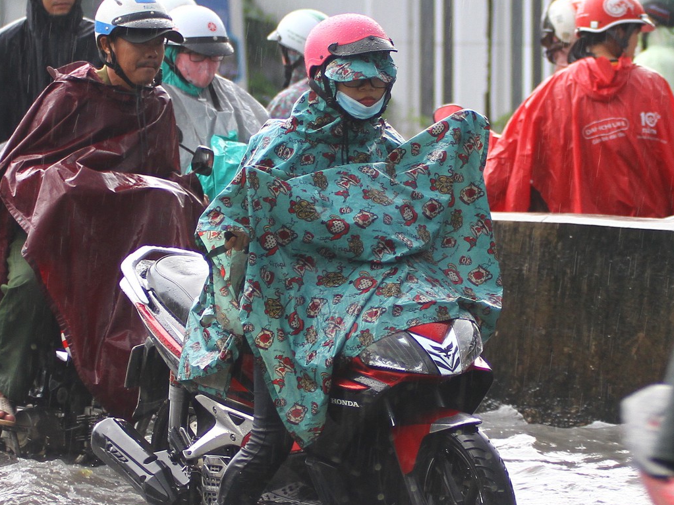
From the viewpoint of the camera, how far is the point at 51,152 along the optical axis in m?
12.6

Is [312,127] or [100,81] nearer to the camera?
[312,127]

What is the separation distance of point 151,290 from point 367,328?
206 centimetres

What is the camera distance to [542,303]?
1442cm

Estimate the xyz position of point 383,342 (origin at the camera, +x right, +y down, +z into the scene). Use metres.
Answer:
(0.14, 0.26, 9.31)

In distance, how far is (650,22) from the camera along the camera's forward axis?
15.5 m

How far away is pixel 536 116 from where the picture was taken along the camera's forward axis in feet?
50.3

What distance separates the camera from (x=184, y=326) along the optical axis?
10875 mm

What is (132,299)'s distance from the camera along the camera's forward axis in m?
11.3

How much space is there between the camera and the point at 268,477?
394 inches

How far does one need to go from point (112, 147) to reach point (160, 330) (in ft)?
6.28

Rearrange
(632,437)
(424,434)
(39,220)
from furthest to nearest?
(39,220) → (424,434) → (632,437)

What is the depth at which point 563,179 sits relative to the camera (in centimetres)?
1550

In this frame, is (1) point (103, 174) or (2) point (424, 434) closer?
(2) point (424, 434)

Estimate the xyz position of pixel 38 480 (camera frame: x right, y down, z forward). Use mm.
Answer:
(-1169, 895, 12480)

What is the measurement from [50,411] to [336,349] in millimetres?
3789

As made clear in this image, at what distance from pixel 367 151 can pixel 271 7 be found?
4053 cm

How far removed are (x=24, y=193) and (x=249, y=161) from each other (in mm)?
2899

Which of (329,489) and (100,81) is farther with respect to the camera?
(100,81)

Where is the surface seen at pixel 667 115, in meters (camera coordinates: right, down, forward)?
(1.58, -0.66, 15.20)

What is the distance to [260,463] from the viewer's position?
32.4 ft

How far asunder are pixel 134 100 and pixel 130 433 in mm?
1841

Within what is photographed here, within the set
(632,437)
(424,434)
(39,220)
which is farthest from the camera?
(39,220)
